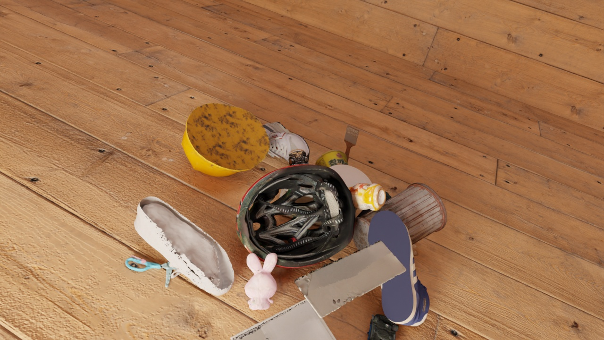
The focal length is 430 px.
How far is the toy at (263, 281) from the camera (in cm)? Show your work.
Edge pixels: (253, 253), (253, 310)
Real size across the line of sight ≈ 11.1 cm
Size in pixels = 310 − 253 = 57 px
Distance from the camera = focal length × real size ÷ size in pixels = 430 × 11.1 ÷ 57 = 83.7 cm
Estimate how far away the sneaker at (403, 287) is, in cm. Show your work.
Edge pixels: (385, 210), (410, 326)
Real size across the line of sight ≈ 24.6 cm
Size in pixels = √((410 − 385)² + (326 − 210)²) = 119 px
Distance from the camera = focal length × real size ÷ size in pixels = 430 × 24.6 ÷ 119 = 88.9 cm
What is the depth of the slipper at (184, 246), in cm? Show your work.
Edge pixels: (136, 212), (232, 285)
Real size across the line of sight ≈ 23.8 cm
Size in pixels = √((232 − 136)² + (285 − 212)²) = 121 px
Distance from the camera = focal length × real size ÷ size in pixels = 430 × 23.8 ÷ 121 = 84.6 cm
